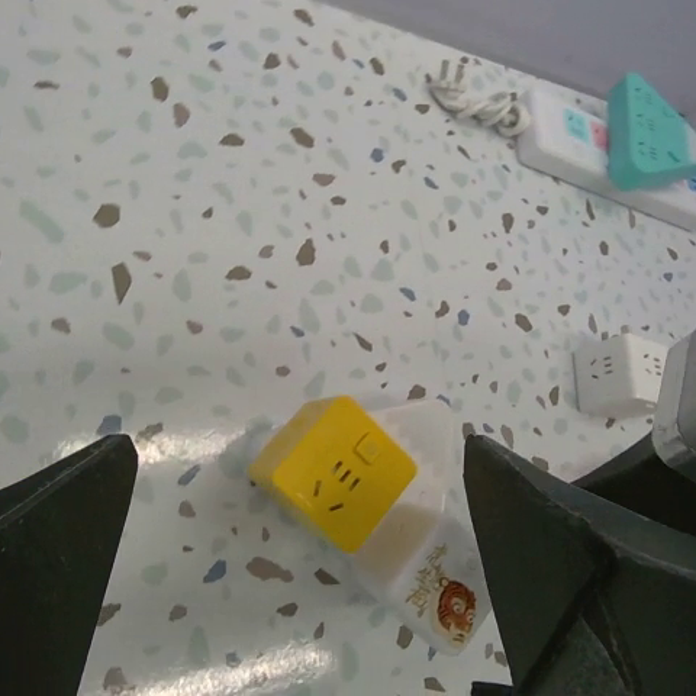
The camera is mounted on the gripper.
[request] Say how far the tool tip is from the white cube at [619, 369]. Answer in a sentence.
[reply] Distance from the claw tips to the white cube at [619, 369] is estimated at 0.422 m.
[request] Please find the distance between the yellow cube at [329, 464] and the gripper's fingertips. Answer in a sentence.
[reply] From the end effector fingertips to the yellow cube at [329, 464] it is 0.136 m.
